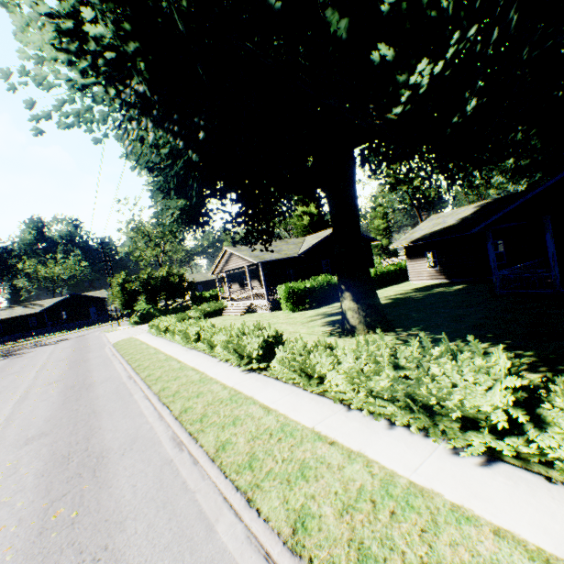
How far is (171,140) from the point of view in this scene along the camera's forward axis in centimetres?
846

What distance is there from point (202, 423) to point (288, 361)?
312 centimetres

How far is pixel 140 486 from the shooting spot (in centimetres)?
558

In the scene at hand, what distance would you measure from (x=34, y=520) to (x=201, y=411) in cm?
367

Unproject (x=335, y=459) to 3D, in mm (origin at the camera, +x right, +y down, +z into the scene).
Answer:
(925, 3093, 5094)

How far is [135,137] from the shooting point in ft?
26.3

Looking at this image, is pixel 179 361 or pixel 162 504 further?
pixel 179 361

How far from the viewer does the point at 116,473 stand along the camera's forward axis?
6.15m

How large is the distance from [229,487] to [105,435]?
16.6 ft

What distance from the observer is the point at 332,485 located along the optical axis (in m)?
4.53

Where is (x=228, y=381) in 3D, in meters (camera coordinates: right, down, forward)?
(-1.83, 3.42, 10.11)

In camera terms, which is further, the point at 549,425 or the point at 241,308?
the point at 241,308

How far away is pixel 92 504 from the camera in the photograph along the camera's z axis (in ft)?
17.5

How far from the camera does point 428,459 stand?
184 inches

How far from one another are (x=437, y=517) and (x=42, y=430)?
11.1 meters

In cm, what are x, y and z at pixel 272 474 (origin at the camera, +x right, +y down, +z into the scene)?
(-16, 331, 503)

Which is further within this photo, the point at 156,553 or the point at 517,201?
the point at 517,201

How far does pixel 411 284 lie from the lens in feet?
84.9

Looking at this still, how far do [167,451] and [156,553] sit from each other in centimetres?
268

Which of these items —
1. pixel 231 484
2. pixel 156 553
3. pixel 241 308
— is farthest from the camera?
pixel 241 308

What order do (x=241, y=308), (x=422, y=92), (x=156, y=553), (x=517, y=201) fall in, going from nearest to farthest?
(x=156, y=553) < (x=422, y=92) < (x=517, y=201) < (x=241, y=308)

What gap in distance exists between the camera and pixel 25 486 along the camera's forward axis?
631 centimetres

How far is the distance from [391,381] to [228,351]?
747cm
